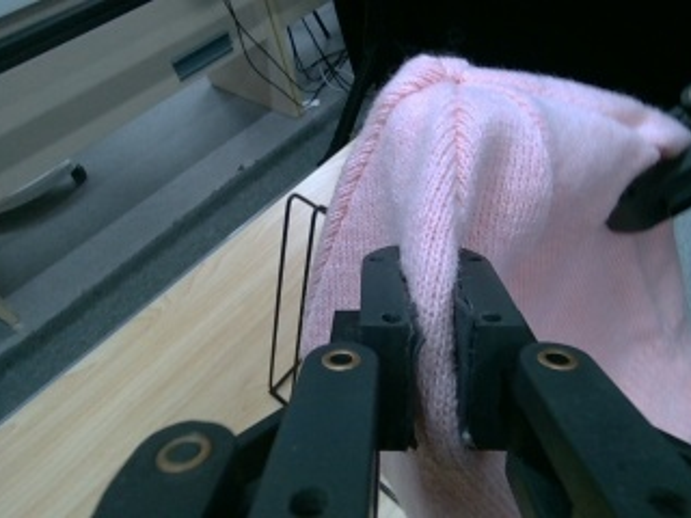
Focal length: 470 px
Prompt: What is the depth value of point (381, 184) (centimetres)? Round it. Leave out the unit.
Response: 14

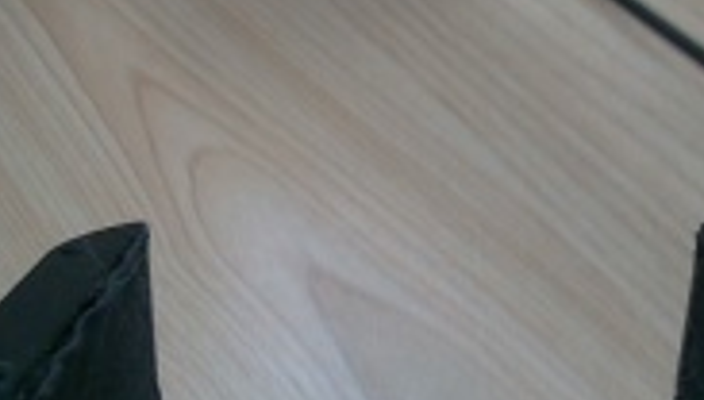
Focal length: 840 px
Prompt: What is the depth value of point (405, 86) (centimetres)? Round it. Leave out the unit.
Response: 21

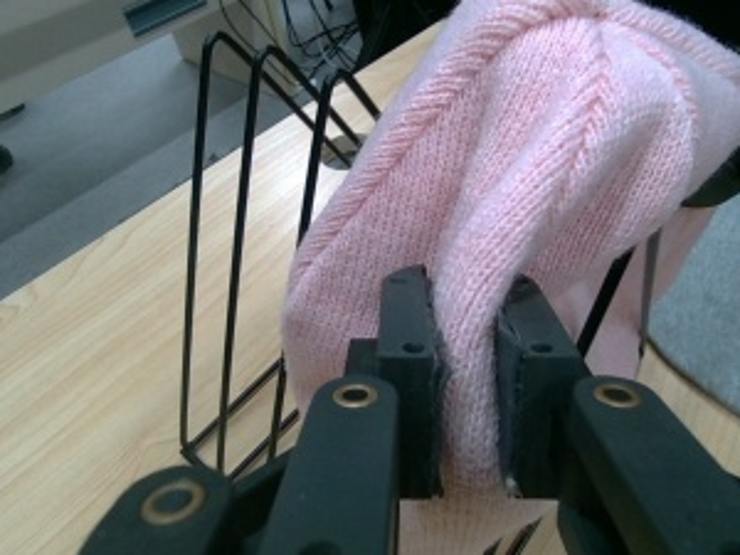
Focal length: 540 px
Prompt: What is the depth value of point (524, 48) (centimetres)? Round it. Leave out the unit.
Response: 9

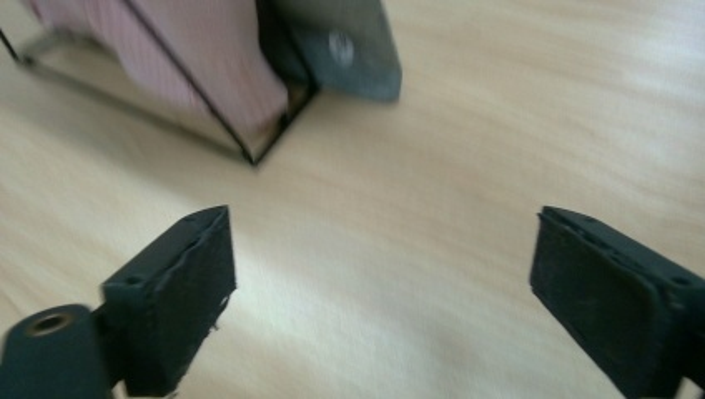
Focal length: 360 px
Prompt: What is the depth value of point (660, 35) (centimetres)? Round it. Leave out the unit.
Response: 25

